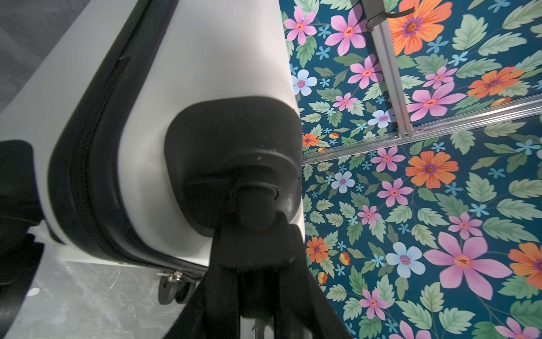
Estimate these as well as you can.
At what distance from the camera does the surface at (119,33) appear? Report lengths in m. 0.102 m.
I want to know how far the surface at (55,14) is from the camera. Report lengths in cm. The camera is 31.0 cm from the surface at (55,14).
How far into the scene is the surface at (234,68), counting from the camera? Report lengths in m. Estimated at 0.087 m.
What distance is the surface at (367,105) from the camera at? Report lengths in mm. I'd estimate 582 mm.
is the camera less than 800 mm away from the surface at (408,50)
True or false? true
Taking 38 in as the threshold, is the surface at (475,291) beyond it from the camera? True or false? false
